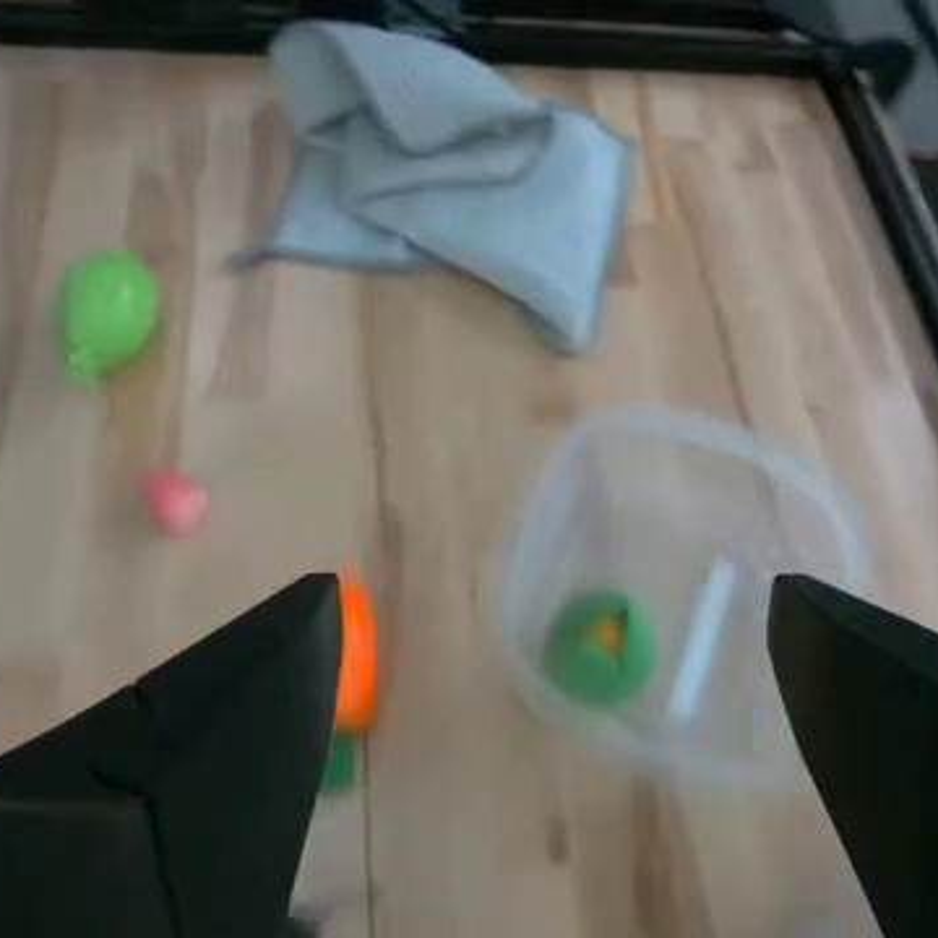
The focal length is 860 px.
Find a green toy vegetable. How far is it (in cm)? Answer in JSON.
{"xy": [113, 287], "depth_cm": 43.0}
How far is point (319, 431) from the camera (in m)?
0.45
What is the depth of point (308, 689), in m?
0.09
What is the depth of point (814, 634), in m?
0.10
